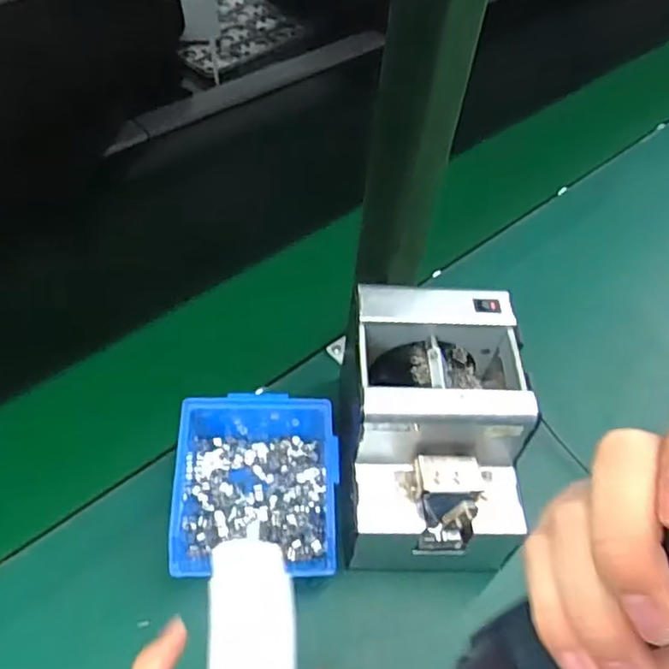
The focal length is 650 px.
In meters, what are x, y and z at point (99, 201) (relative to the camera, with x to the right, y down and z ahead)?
(-0.396, -0.224, 1.091)

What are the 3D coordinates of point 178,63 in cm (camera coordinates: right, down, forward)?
(-24.9, -43.3, 103.4)

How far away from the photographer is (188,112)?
3.335 feet

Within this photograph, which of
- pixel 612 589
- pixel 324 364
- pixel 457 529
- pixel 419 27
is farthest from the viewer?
pixel 324 364

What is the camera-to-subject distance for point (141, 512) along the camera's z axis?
532 millimetres

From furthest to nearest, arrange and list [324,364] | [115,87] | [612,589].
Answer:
1. [115,87]
2. [324,364]
3. [612,589]

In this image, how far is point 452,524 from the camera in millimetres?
471

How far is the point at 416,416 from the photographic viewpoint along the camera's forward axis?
17.67 inches

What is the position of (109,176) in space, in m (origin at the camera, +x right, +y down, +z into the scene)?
(-0.376, -0.263, 1.078)

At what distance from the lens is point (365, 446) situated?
1.602ft

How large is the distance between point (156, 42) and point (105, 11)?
0.083 m

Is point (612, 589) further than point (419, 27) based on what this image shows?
No

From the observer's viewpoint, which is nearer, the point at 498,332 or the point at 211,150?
the point at 498,332

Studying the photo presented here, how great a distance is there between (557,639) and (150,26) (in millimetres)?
1046

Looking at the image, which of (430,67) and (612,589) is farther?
(430,67)

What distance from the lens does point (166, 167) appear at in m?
1.080

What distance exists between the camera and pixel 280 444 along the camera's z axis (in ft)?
1.868

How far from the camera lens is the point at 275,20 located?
3.652 ft

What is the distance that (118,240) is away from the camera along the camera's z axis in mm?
1116

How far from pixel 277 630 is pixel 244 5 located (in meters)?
1.088

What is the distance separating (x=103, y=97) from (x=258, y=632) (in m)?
0.944

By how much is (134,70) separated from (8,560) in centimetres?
79.6

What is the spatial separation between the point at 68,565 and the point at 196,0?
0.956 meters
